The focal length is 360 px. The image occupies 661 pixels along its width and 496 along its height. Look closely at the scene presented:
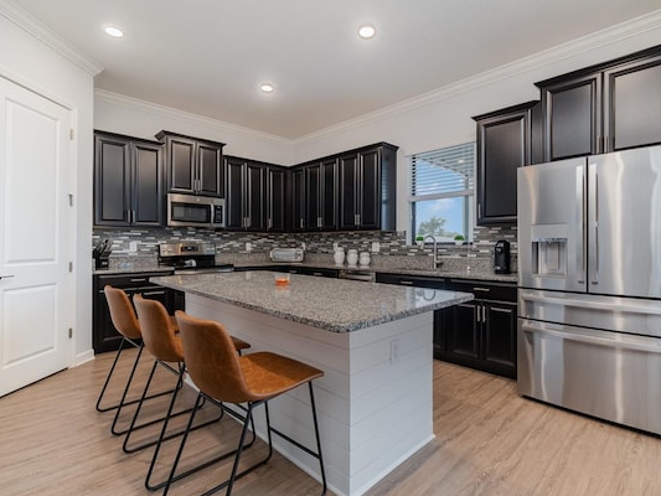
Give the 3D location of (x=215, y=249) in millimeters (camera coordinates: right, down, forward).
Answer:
(-1708, 27, 5505)

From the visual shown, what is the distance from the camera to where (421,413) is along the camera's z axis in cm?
211

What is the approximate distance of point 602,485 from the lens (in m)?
1.73

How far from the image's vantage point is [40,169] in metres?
3.30

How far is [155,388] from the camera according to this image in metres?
3.07

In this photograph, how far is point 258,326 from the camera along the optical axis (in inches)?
91.1

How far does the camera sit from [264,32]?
3.14 metres

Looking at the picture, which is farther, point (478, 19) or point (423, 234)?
point (423, 234)

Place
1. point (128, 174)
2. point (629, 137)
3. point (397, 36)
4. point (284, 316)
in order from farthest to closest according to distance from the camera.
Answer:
point (128, 174) > point (397, 36) > point (629, 137) > point (284, 316)

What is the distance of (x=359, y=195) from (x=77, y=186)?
3.05 m

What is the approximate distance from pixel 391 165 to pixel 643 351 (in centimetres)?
323

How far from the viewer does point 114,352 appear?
406 cm

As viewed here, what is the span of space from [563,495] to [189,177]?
4781mm

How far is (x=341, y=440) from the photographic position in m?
1.73

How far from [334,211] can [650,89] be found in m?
3.54

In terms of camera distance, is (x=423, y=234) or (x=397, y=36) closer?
(x=397, y=36)

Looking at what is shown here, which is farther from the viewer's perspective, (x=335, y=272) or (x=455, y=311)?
(x=335, y=272)

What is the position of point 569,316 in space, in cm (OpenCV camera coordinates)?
(171, 49, 247)

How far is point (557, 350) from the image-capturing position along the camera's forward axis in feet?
8.32

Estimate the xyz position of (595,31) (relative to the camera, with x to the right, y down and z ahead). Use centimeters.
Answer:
(230, -187, 297)

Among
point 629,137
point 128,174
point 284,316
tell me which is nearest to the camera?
point 284,316

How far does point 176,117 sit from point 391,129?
2.97 metres

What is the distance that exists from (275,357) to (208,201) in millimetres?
3559
